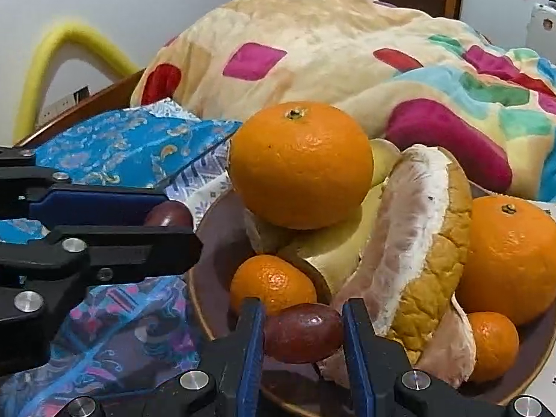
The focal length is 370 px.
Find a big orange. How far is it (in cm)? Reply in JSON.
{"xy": [302, 159], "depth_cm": 13.8}
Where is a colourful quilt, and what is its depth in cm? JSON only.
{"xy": [285, 47], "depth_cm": 55.7}
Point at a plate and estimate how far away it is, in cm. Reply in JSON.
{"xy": [295, 387], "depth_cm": 13.0}
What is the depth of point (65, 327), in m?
0.160
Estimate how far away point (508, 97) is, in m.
0.495
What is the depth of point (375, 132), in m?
0.408
